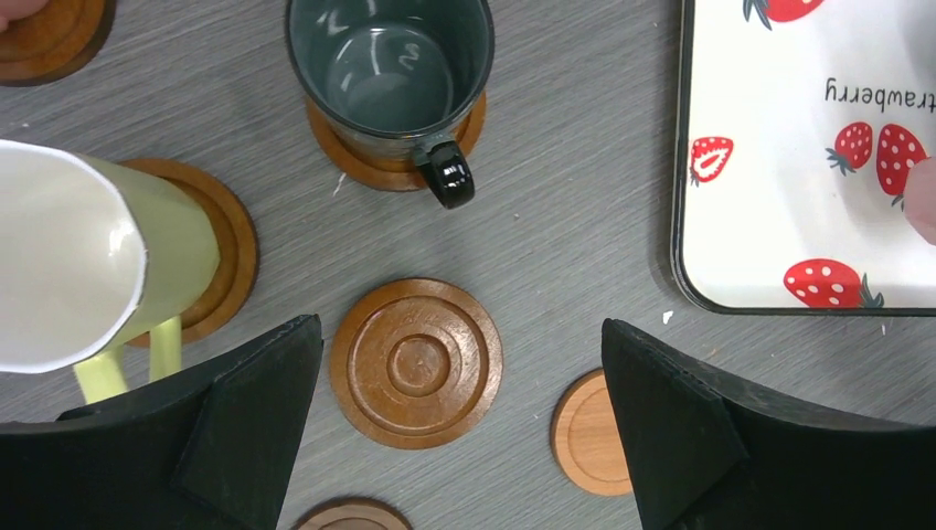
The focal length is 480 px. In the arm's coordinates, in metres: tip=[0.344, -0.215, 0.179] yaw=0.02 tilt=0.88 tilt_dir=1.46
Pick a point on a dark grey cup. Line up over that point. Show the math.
Dark grey cup: at (391, 57)
Where the gripper would land: (423, 295)
Gap right in the picture ≈ -0.021 m
Gap up in the picture ≈ 0.143 m
Picture right, in the arm's axes = (cos(yaw), sin(yaw)) = (cos(0.02), sin(0.02)) = (1.000, 0.020)
Picture up, in the arm's axes = (-sin(yaw), cos(yaw)) = (-0.020, 1.000)
Move = gap right × picture right + gap up × picture up = -0.021 × (1.000, 0.020) + 0.143 × (-0.020, 1.000) = (-0.024, 0.143) m
Goal = tip + move = (0.344, -0.215) + (-0.024, 0.143) = (0.320, -0.072) m
Distance to move = √((-0.024)² + 0.143²) = 0.145 m
Lined up already (within 0.02 m)? 0.145 ≥ 0.02, so no
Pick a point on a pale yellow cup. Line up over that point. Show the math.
Pale yellow cup: at (108, 243)
Where the gripper would land: (423, 295)
Gap right in the picture ≈ -0.174 m
Gap up in the picture ≈ 0.030 m
Picture right, in the arm's axes = (cos(yaw), sin(yaw)) = (cos(0.02), sin(0.02)) = (1.000, 0.020)
Picture up, in the arm's axes = (-sin(yaw), cos(yaw)) = (-0.020, 1.000)
Move = gap right × picture right + gap up × picture up = -0.174 × (1.000, 0.020) + 0.030 × (-0.020, 1.000) = (-0.175, 0.027) m
Goal = tip + move = (0.344, -0.215) + (-0.175, 0.027) = (0.169, -0.188) m
Distance to move = √((-0.175)² + 0.027²) = 0.177 m
Lined up already (within 0.02 m)? 0.177 ≥ 0.02, so no
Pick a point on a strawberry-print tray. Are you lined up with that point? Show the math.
Strawberry-print tray: at (807, 83)
Where the gripper would land: (423, 295)
Gap right in the picture ≈ 0.277 m
Gap up in the picture ≈ 0.152 m
Picture right, in the arm's axes = (cos(yaw), sin(yaw)) = (cos(0.02), sin(0.02)) = (1.000, 0.020)
Picture up, in the arm's axes = (-sin(yaw), cos(yaw)) = (-0.020, 1.000)
Move = gap right × picture right + gap up × picture up = 0.277 × (1.000, 0.020) + 0.152 × (-0.020, 1.000) = (0.274, 0.158) m
Goal = tip + move = (0.344, -0.215) + (0.274, 0.158) = (0.618, -0.057) m
Distance to move = √(0.274² + 0.158²) = 0.316 m
Lined up (within 0.02 m)? 0.316 ≥ 0.02, so no
